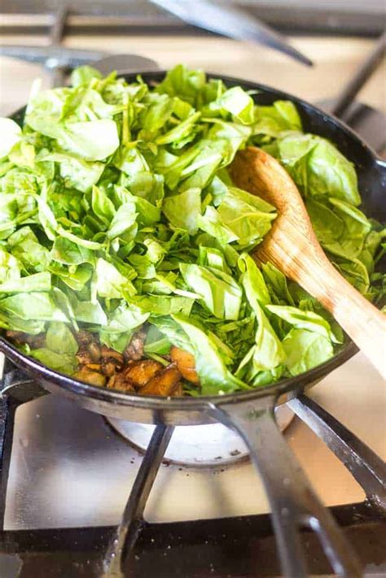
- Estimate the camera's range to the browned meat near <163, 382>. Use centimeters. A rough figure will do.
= 69
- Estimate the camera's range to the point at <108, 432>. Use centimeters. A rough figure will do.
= 75
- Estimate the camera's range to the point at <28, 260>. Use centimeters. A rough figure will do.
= 71
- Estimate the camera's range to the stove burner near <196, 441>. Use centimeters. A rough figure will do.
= 73
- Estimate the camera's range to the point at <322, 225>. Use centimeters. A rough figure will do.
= 80
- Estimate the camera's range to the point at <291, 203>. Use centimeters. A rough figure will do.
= 76
